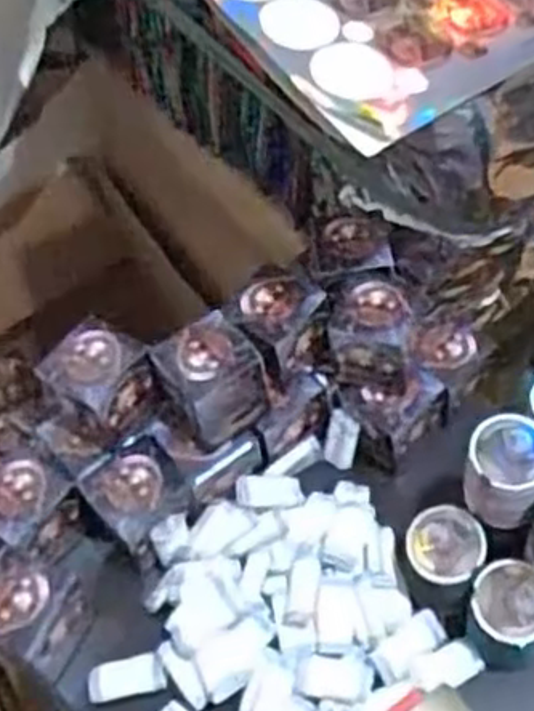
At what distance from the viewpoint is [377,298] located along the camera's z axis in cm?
69.1

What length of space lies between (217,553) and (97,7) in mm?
587

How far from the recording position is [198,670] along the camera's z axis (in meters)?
0.68

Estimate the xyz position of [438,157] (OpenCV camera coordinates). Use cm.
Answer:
(12.1, -14.0, 63.9)

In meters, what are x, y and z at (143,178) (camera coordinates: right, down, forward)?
(-0.184, -0.269, 1.412)

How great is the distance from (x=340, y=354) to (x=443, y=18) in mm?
261

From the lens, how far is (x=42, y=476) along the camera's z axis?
727mm

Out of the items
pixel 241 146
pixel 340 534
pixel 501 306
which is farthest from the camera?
pixel 241 146

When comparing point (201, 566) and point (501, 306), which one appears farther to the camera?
point (501, 306)

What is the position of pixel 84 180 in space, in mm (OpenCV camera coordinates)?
(-272, -266, 1417)

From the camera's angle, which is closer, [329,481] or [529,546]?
[529,546]

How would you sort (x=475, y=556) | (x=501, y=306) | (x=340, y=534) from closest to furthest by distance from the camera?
(x=475, y=556) → (x=340, y=534) → (x=501, y=306)

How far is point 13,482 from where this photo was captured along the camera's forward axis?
0.72 metres

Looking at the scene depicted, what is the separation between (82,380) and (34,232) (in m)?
0.86

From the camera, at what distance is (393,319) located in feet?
2.23

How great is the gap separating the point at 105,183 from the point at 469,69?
95.4cm

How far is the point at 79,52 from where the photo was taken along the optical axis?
1044 mm

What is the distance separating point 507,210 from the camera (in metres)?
0.72

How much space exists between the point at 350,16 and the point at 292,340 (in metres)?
0.24

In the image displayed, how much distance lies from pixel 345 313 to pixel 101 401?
0.18 m

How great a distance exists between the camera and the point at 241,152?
3.080 feet

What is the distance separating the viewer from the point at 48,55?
3.393 ft

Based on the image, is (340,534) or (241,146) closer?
(340,534)
